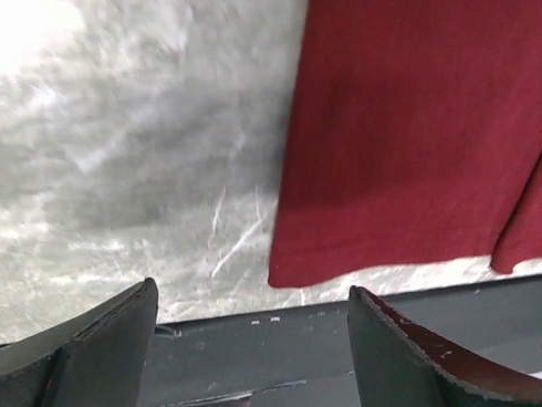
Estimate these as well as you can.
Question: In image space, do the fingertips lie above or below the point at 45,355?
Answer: above

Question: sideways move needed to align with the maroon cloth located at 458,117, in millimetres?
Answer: right by 83 mm

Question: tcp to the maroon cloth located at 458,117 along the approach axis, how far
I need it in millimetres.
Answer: around 71 mm

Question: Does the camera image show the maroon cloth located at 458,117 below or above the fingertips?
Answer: above

